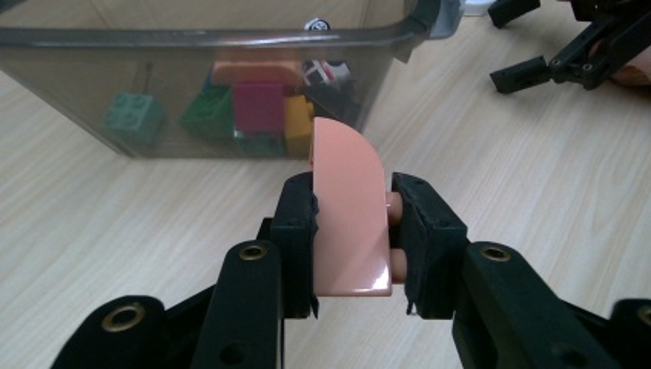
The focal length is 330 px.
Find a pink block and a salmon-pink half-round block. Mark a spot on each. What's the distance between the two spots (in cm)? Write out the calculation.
Pink block: at (258, 96), depth: about 18.1 cm
Salmon-pink half-round block: at (350, 237), depth: about 9.1 cm
Offset across the image: about 7.6 cm
Depth offset = 18.1 - 9.1 = 9.0 cm
Total distance = sqrt(offset across the image^2 + depth offset^2) = sqrt(7.6^2 + 9.0^2) = 11.8 cm
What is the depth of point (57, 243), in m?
0.23
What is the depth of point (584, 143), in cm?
27.4
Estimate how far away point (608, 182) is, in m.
0.26
